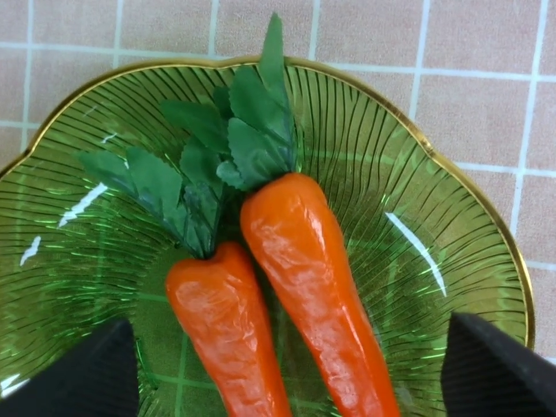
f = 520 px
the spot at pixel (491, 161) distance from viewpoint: 236 mm
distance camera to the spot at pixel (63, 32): 248 mm
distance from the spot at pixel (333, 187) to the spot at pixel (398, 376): 92 mm
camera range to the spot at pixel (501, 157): 236 mm
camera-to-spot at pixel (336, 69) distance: 232 mm
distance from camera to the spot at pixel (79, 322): 253 mm
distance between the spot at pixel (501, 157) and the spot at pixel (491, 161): 5 mm
